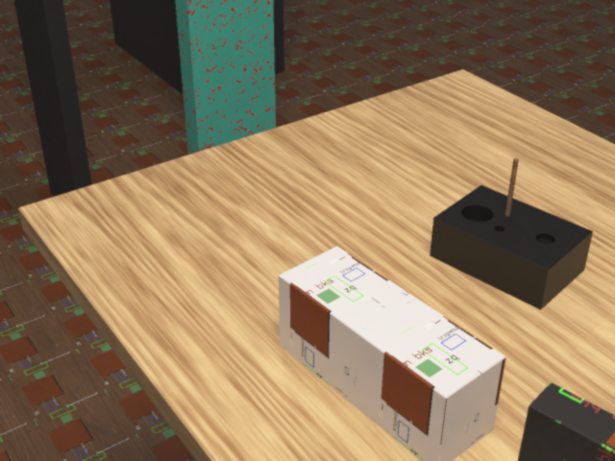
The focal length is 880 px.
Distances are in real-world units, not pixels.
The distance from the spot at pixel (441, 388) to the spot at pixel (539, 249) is 23.9 cm.
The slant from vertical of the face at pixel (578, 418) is 90°.
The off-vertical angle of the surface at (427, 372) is 90°.
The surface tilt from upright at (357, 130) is 90°.
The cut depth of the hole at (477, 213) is 1.6 cm.
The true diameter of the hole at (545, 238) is 1.8 cm.
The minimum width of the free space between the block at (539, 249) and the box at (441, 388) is 13.0 cm.
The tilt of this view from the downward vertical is 56°.
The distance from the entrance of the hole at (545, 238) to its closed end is 0.6 cm.
